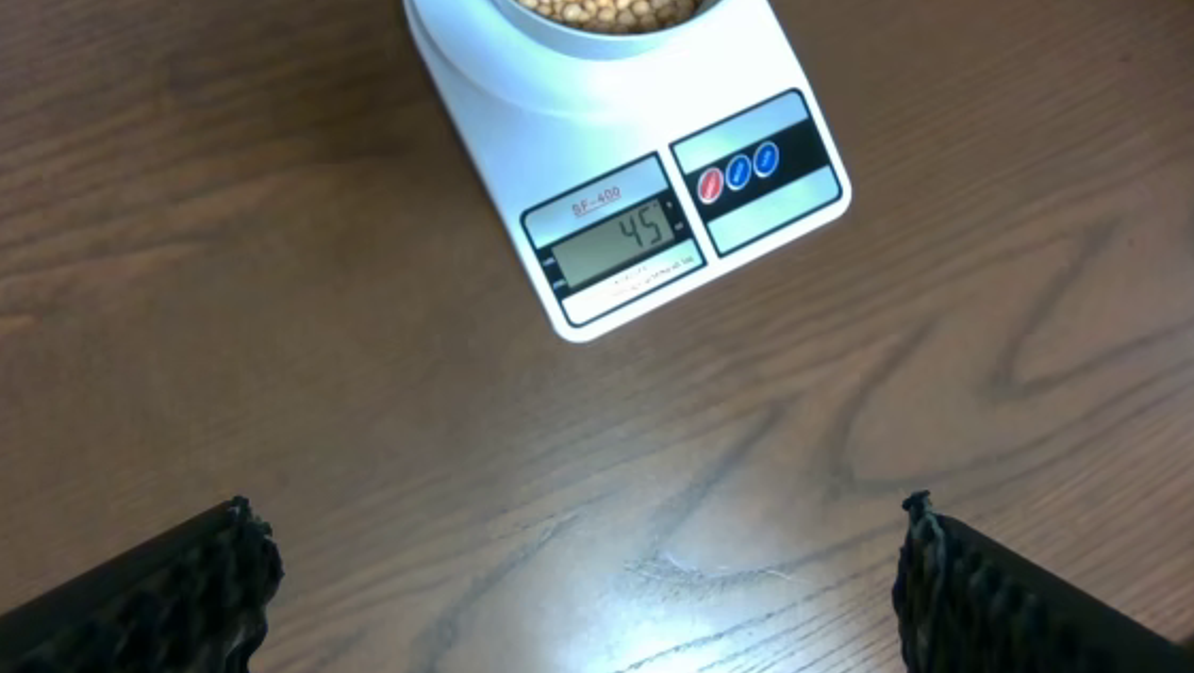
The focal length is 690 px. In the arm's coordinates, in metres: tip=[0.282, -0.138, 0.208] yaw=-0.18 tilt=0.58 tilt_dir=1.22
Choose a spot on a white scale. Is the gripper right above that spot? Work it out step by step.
White scale: pixel (656, 156)
Going straight down, the gripper lands at: (536, 438)
Offset right in the image ≈ 0.049 m
Offset up in the image ≈ 0.124 m
Image right, in the arm's axes = (cos(yaw), sin(yaw)) = (cos(-0.18), sin(-0.18)) = (0.984, -0.179)
Image up, in the arm's axes = (-sin(yaw), cos(yaw)) = (0.179, 0.984)
Move = offset right × image right + offset up × image up = 0.049 × (0.984, -0.179) + 0.124 × (0.179, 0.984) = (0.070, 0.113) m
New position = tip + move = (0.282, -0.138) + (0.070, 0.113) = (0.352, -0.025) m
Length of the move = √(0.070² + 0.113²) = 0.133 m
Lined up (within 0.02 m)? 0.133 ≥ 0.02, so no
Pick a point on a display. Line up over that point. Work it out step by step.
Display: pixel (626, 235)
Going straight down, the gripper lands at: (536, 438)
Offset right in the image ≈ 0.037 m
Offset up in the image ≈ 0.089 m
Image right, in the arm's axes = (cos(yaw), sin(yaw)) = (cos(-0.18), sin(-0.18)) = (0.984, -0.179)
Image up, in the arm's axes = (-sin(yaw), cos(yaw)) = (0.179, 0.984)
Move = offset right × image right + offset up × image up = 0.037 × (0.984, -0.179) + 0.089 × (0.179, 0.984) = (0.052, 0.081) m
New position = tip + move = (0.282, -0.138) + (0.052, 0.081) = (0.334, -0.057) m
Length of the move = √(0.052² + 0.081²) = 0.096 m
Lined up to begin with (within 0.02 m)? 0.096 ≥ 0.02, so no
